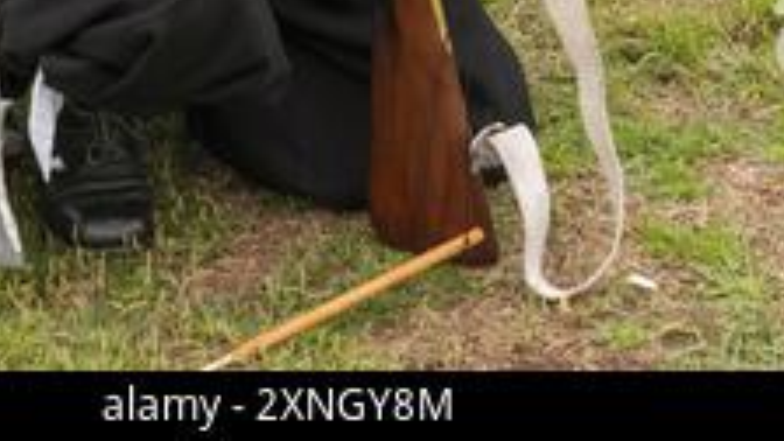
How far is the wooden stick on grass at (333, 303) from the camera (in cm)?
588.8
